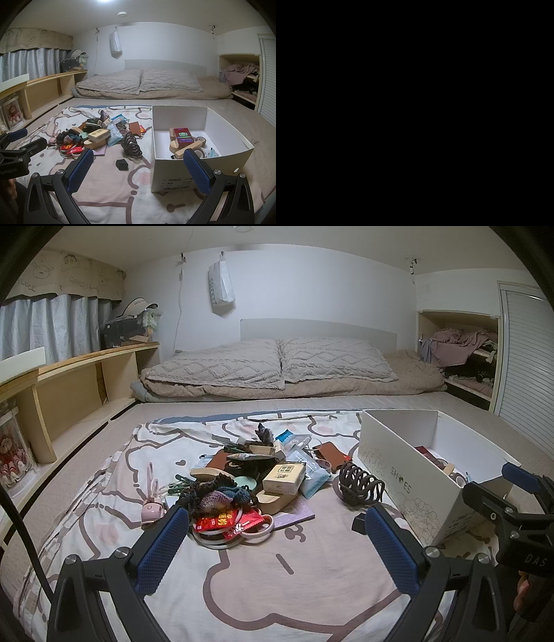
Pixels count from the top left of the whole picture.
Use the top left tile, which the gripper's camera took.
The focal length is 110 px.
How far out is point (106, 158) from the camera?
31.6cm

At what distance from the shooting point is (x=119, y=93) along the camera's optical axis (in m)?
1.008

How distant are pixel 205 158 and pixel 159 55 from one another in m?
1.372

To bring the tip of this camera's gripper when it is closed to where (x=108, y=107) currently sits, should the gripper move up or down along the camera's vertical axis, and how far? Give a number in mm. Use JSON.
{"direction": "up", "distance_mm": 116}

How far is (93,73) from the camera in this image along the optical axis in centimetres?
133.4

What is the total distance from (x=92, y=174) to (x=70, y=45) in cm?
176.7

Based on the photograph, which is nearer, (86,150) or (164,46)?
(86,150)

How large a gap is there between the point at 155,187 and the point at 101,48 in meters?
1.576

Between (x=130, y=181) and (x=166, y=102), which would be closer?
(x=130, y=181)

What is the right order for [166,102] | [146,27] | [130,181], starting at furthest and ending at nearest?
1. [146,27]
2. [166,102]
3. [130,181]

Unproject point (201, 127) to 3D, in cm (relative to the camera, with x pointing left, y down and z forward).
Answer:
(-30.0, 4.2, 44.4)

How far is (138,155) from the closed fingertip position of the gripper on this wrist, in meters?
0.203

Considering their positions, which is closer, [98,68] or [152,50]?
[152,50]

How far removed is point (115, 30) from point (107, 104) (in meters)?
1.082

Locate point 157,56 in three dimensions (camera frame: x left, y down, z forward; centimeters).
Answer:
(-24.5, -81.0, 118.9)

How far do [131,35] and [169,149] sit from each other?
1412 millimetres

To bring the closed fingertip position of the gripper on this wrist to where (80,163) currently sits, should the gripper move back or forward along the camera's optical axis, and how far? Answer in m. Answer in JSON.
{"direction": "back", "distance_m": 0.050}

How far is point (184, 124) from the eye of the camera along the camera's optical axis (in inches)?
17.68

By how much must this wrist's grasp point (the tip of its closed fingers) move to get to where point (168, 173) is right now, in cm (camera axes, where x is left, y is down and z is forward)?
(-5.3, 6.4, 4.1)

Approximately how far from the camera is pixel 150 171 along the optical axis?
267 millimetres

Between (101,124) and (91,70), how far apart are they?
49.45 inches

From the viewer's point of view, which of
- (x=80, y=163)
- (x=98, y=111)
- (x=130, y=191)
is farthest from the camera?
(x=98, y=111)

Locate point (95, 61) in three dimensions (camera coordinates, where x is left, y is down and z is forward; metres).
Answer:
(0.608, -0.800, 1.254)

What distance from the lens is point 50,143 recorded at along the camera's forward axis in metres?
0.333

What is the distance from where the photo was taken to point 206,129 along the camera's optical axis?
420 millimetres

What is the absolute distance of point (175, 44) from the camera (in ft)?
3.596

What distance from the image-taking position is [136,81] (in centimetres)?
106.3
